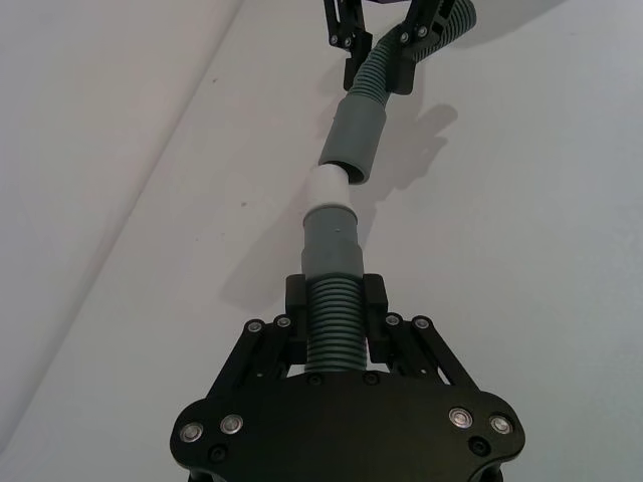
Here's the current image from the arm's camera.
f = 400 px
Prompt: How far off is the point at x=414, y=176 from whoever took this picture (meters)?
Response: Somewhere near 0.261 m.

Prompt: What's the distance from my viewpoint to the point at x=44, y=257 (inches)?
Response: It's about 13.8 in away.

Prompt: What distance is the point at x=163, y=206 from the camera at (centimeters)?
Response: I'd estimate 35.4 cm.

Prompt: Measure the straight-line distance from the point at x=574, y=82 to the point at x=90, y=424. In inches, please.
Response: About 14.5 in.

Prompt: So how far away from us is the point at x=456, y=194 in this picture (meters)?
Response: Estimated at 0.238 m.

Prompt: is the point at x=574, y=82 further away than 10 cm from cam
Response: yes

